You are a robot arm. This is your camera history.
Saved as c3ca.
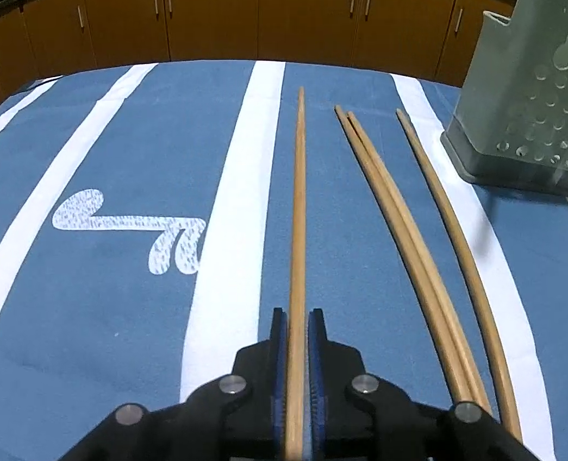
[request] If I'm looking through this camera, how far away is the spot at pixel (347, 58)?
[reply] approximately 123.9 centimetres
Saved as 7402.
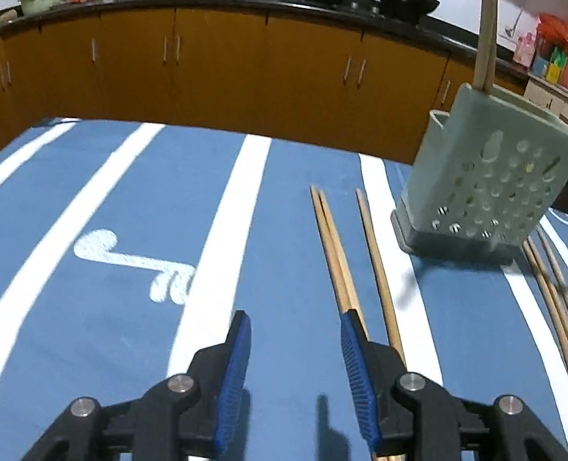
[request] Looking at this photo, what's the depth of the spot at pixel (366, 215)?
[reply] approximately 29.0 centimetres
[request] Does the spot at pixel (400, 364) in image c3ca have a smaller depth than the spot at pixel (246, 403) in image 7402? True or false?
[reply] true
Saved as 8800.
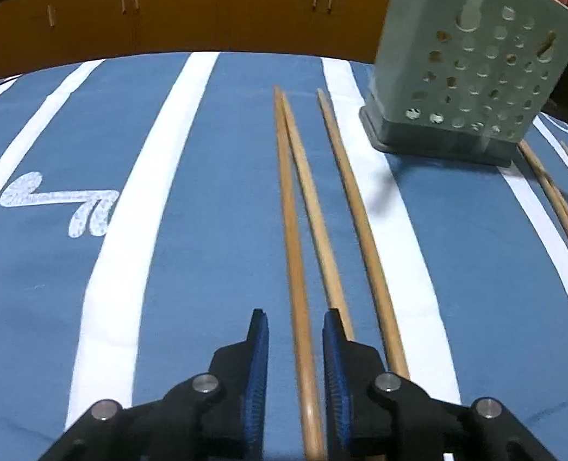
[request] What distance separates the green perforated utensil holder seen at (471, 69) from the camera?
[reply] approximately 16.6 centimetres
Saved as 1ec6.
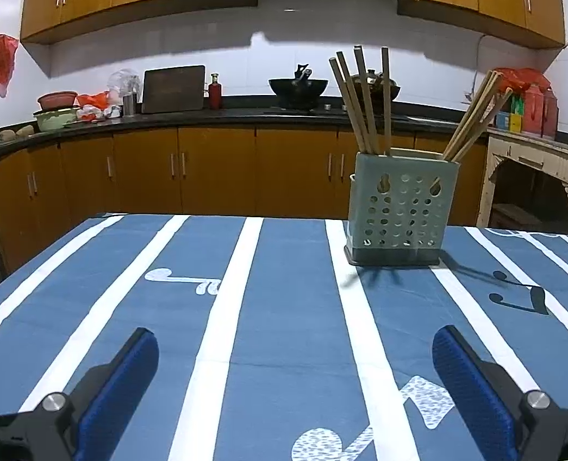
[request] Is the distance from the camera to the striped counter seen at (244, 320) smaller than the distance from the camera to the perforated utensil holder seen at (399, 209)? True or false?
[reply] true
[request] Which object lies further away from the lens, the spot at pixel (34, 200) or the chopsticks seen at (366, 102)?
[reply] the spot at pixel (34, 200)
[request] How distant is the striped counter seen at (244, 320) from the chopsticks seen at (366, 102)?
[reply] approximately 25.4 centimetres
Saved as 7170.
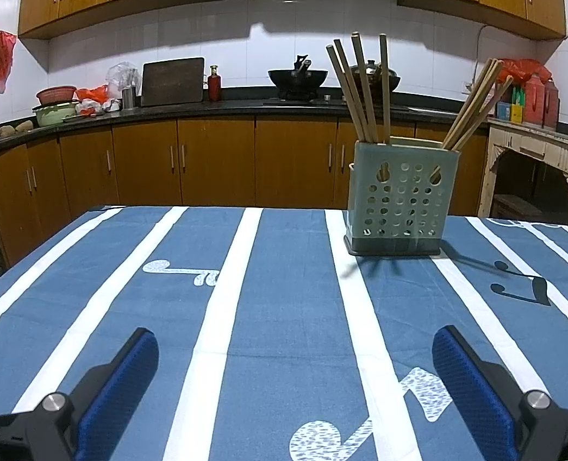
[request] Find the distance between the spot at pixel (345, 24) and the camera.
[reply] approximately 177.5 centimetres
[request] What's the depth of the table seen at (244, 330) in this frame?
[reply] approximately 28.4 centimetres
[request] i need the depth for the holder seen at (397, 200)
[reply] approximately 39.4 centimetres
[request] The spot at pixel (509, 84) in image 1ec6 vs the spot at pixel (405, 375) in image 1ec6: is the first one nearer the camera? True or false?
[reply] false
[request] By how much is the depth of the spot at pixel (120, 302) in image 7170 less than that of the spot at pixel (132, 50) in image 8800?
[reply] 87.8 centimetres
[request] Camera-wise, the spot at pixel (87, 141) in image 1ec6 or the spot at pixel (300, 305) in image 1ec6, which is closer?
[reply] the spot at pixel (300, 305) in image 1ec6
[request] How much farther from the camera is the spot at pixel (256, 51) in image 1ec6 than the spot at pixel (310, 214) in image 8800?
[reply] 171.3 centimetres
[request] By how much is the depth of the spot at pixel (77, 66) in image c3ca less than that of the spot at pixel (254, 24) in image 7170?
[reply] 57.3 centimetres
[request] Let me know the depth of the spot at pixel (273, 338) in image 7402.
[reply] approximately 18.8 centimetres
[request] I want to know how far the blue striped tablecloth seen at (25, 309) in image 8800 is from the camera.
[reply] approximately 12.1 centimetres
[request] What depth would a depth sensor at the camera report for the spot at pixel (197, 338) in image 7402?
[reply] approximately 18.0 centimetres
